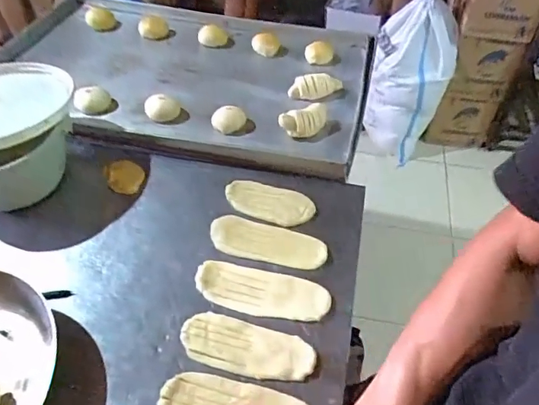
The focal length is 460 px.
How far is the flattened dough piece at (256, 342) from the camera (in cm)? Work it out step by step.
Edge pixels: (180, 331), (314, 369)
Real span ≈ 16.2 cm
Span in pixels = √((314 − 180)² + (369 − 331)²) = 139 px
Distance from the camera = focal length × real span / span in pixels = 460 × 16.2 / 139 = 53.6 cm
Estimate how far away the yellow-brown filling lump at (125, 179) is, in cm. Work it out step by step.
Edge pixels: (106, 176), (146, 176)
Real span ≈ 6.1 cm
Span in pixels = 146 − 106 = 40 px
Distance from the camera = focal length × real span / span in pixels = 460 × 6.1 / 40 = 70.2 cm
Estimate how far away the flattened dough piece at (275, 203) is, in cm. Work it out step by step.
Edge pixels: (224, 191), (315, 212)
Real span ≈ 13.8 cm
Span in pixels = √((315 − 224)² + (212 − 191)²) = 93 px
Distance from the camera = focal length × real span / span in pixels = 460 × 13.8 / 93 = 68.3 cm
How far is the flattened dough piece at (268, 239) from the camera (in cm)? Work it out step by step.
Edge pixels: (209, 228), (327, 258)
Real span ≈ 16.7 cm
Span in pixels = √((327 − 209)² + (258 − 228)²) = 122 px
Distance from the camera = focal length × real span / span in pixels = 460 × 16.7 / 122 = 63.0 cm
